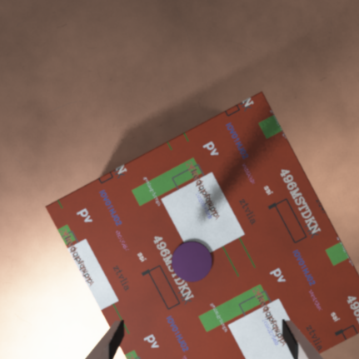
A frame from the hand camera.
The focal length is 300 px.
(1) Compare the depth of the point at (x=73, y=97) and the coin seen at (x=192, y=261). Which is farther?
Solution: The point at (x=73, y=97).
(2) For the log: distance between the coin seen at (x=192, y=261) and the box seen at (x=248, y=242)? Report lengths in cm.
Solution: Approximately 3.4 cm.
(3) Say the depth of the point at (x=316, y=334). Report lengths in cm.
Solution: Approximately 16.7 cm.
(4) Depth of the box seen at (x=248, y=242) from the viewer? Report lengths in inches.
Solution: Approximately 6.7 in.
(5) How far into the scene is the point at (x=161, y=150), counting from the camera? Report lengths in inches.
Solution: Approximately 6.8 in.
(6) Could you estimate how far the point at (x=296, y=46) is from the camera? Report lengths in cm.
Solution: Approximately 23.4 cm.
